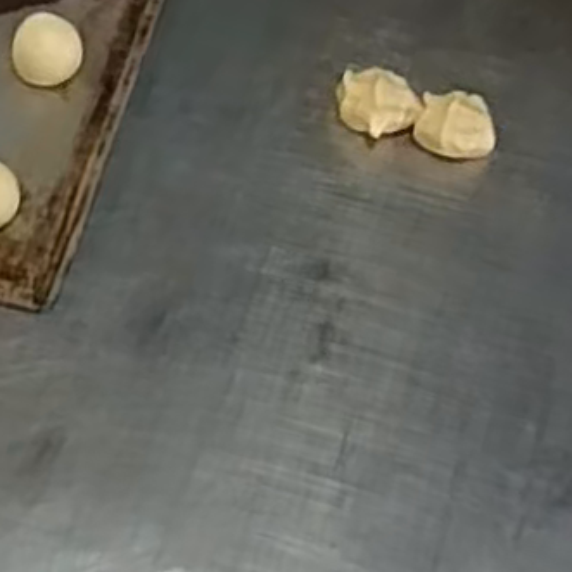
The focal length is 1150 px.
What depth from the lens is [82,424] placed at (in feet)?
2.361

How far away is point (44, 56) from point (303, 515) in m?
0.408

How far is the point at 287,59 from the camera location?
95.2 cm

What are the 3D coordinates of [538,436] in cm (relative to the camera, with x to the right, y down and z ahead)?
(16.4, 9.9, 77.1)

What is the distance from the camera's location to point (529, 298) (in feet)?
2.762

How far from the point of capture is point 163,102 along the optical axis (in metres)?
0.899

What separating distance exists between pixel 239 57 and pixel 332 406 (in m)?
0.331

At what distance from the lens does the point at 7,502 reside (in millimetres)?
684

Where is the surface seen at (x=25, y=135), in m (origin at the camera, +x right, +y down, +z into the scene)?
(-0.196, -0.113, 0.854)

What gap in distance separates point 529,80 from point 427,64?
0.275 feet

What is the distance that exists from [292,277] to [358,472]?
16.1 cm

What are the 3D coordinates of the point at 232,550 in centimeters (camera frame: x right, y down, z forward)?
(-3.2, 15.8, 68.2)

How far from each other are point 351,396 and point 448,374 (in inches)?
2.79

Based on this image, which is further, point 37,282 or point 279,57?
point 279,57

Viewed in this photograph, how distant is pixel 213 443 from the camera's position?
72.5cm

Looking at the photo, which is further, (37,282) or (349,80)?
(349,80)

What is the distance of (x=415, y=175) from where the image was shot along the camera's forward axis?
901 millimetres

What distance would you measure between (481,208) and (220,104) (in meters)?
0.216

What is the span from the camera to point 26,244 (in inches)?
31.38

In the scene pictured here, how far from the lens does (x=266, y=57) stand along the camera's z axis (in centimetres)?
95.0
